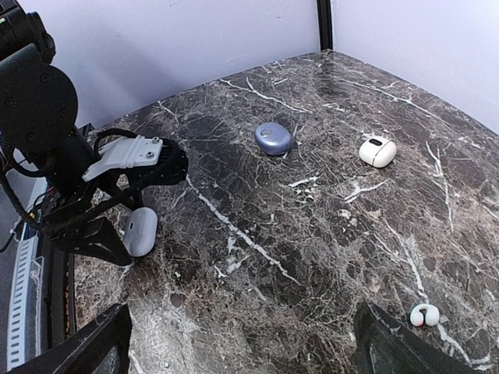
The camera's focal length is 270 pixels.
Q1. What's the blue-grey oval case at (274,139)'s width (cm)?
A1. 5 centimeters

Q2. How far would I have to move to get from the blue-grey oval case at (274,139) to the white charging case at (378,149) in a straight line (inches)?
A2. 6 inches

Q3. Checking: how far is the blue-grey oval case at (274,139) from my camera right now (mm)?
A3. 364 millimeters

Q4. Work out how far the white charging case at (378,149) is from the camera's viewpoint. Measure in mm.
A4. 313 millimeters

